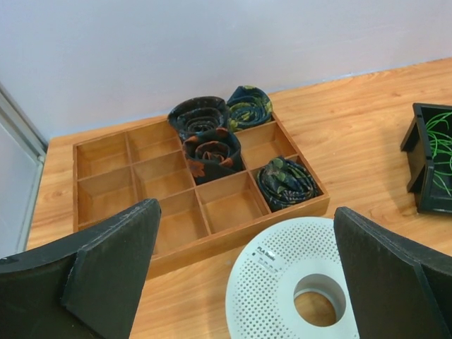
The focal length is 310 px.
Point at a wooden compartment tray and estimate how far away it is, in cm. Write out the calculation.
Pixel: (131, 169)
Endpoints: (74, 222), (302, 155)
Size in the image = sqrt((302 - 74)^2 + (222 - 155)^2) = 238 px
Actual size ≈ 34.1 cm
Distance from the camera = focal length * actual size / size in the image = 310 * 34.1 / 238 = 44.4 cm
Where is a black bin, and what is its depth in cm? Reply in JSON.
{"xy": [426, 140], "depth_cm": 43.9}
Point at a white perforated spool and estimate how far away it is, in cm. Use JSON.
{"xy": [289, 257], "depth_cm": 35.0}
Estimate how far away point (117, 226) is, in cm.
10.5
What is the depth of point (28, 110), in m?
0.55
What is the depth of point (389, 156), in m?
0.53
